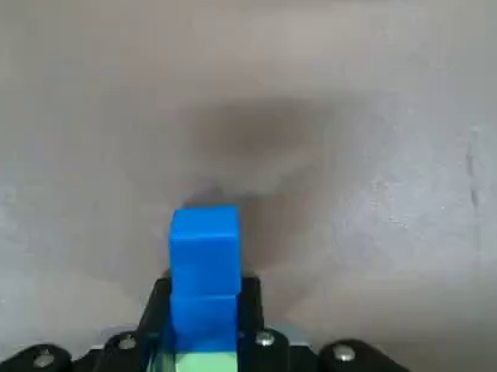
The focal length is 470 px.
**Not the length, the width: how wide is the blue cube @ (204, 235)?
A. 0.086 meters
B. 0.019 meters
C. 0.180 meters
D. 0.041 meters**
B. 0.019 meters

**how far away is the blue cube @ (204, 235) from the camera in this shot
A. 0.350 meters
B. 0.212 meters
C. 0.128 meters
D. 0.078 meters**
C. 0.128 meters

